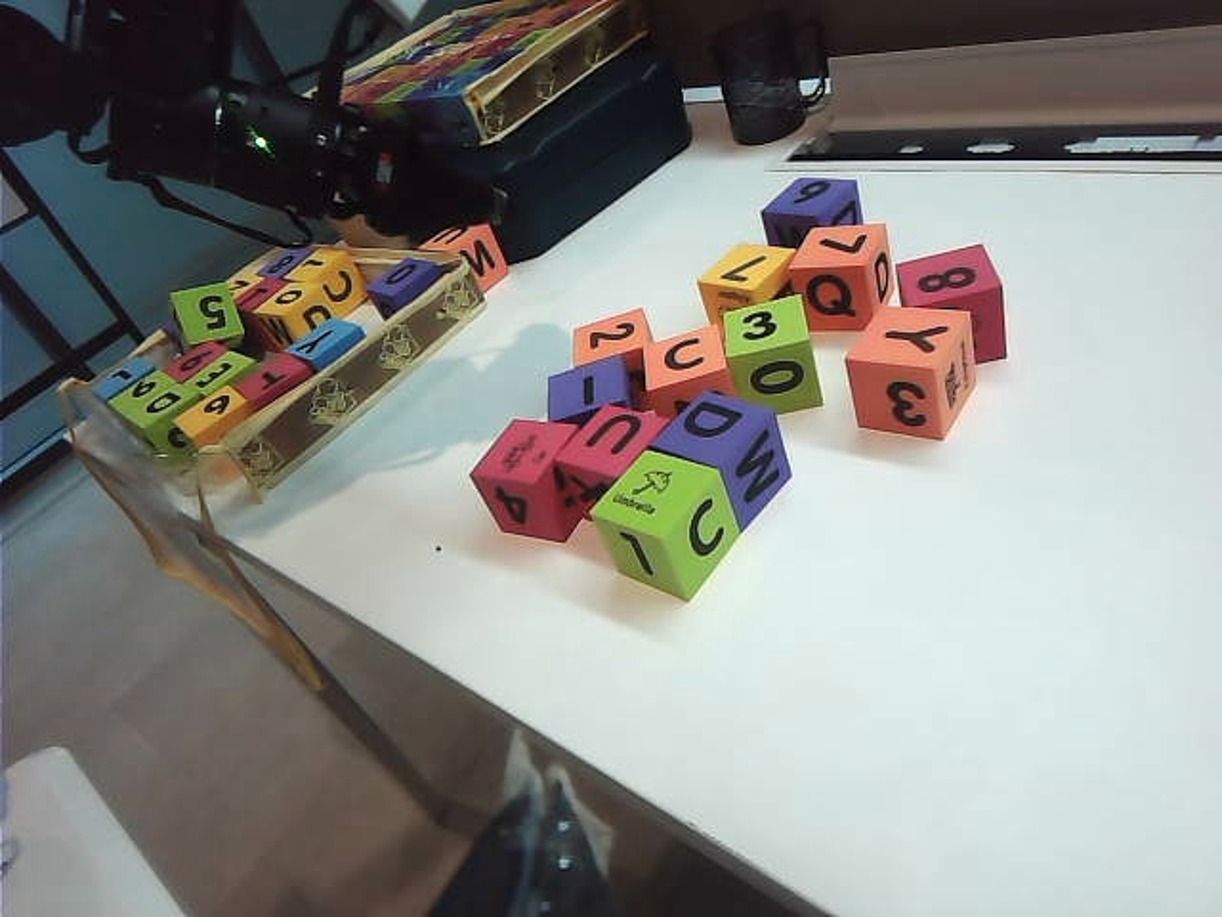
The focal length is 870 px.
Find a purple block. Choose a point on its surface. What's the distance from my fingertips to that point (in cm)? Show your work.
Where the fingertips would meet: at (540, 794), depth ≈ 9.6 cm
Purple block: at (732, 434), depth ≈ 45.9 cm
Forward = object depth − fingertip depth = 45.9 − 9.6 = 36.3 cm
Right of the fingertips ≈ 6.7 cm
Down from the fingertips ≈ -4.8 cm
Total distance = √(forward² + right² + down²) = √(36.3² + 6.7² + (-4.8)²) = 37.2 cm
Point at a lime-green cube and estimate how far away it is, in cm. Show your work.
Location: (770, 354)
Opposite edges: (760, 304), (781, 410)
Apparent size = √((781 − 760)² + (410 − 304)²) = 108 px
True size ≈ 6.8 cm
Depth = focal length × true size / apparent size = 870 × 6.8 / 108 = 54.8 cm
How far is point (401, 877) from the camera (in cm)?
123.2
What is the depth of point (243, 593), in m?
0.749
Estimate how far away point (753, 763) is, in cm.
37.0
